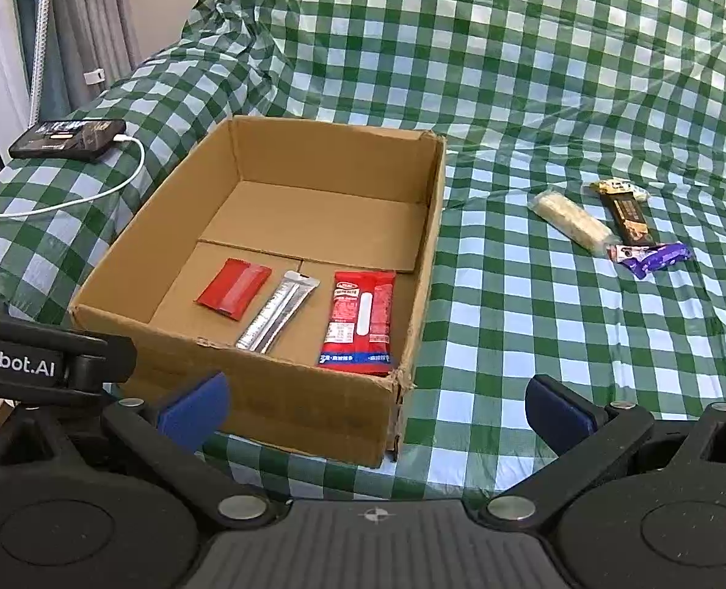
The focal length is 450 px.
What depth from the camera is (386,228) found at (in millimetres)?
531

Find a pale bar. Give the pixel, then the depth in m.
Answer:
(571,219), 0.543 m

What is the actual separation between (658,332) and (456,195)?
1.078 feet

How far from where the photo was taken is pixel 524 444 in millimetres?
363

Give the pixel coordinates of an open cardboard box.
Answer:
[425,250]

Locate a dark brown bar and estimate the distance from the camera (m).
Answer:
[624, 211], 0.562 m

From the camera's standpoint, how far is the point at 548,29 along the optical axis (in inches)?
24.21

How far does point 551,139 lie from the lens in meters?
0.68

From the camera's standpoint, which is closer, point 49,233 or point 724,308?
point 49,233

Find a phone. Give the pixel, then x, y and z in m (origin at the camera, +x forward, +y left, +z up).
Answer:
(70, 139), at (0.428, 0.340, 0.172)

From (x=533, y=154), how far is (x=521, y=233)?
18.5 cm

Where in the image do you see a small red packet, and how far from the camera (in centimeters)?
(232,287), 45.2 centimeters

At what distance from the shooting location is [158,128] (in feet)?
1.68

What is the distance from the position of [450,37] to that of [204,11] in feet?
1.69

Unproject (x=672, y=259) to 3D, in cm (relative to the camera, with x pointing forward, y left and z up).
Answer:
(50.4, -40.9, 4.1)

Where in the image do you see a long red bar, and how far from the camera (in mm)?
[361, 325], 412 mm

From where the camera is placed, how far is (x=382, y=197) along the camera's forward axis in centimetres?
56.8

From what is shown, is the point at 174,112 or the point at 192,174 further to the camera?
the point at 174,112

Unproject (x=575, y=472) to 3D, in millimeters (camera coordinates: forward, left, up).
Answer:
(66, -35, -30)

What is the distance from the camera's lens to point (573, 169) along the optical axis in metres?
0.65

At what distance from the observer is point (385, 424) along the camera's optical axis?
1.026 feet

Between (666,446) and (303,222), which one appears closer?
(666,446)

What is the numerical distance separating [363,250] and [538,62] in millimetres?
463
